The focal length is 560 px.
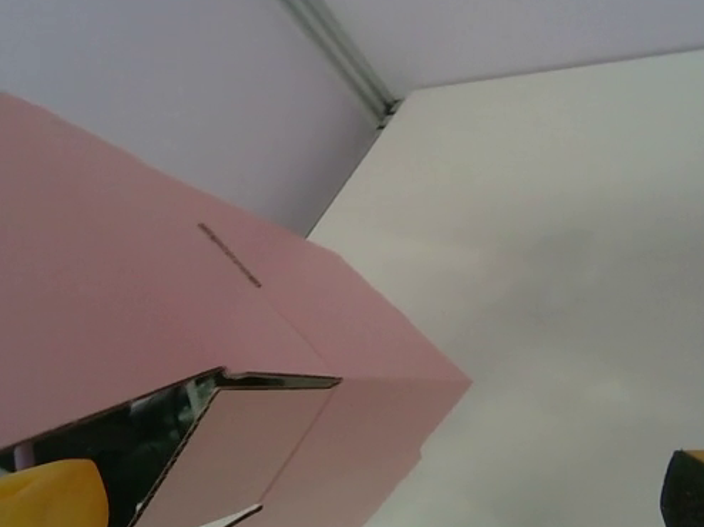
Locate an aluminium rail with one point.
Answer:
(311, 20)

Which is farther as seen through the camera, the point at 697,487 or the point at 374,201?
the point at 374,201

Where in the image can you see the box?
(138, 289)

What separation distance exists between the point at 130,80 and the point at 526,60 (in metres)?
0.470

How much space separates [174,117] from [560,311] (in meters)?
0.528

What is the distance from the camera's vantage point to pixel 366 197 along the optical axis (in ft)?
2.400

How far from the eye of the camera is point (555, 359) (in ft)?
1.342

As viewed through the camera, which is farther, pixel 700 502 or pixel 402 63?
pixel 402 63

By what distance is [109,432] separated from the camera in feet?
0.943

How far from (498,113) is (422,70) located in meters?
0.176

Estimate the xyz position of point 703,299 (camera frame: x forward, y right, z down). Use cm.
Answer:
(36.2, 23.9, 2.5)

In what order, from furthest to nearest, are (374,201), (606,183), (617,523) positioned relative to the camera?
(374,201) → (606,183) → (617,523)

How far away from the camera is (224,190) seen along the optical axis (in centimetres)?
76.5

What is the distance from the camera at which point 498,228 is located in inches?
21.07

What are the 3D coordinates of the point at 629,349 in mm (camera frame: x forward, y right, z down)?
(375, 193, 60)

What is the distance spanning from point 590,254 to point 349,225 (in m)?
0.338

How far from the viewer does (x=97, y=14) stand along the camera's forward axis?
648 millimetres

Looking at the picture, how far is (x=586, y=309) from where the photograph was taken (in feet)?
1.369

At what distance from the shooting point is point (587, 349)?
0.396 meters
